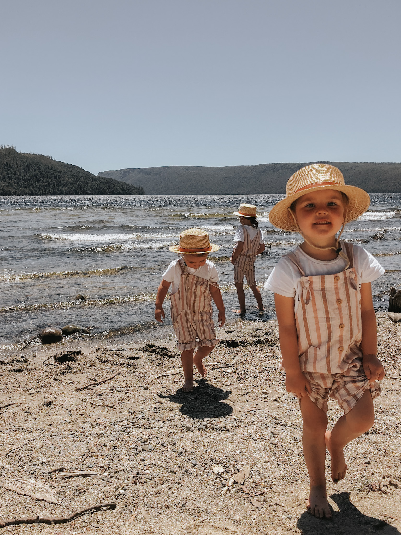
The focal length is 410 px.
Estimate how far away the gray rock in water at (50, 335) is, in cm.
582.0
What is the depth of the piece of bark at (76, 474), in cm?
254.7
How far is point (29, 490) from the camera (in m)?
2.418
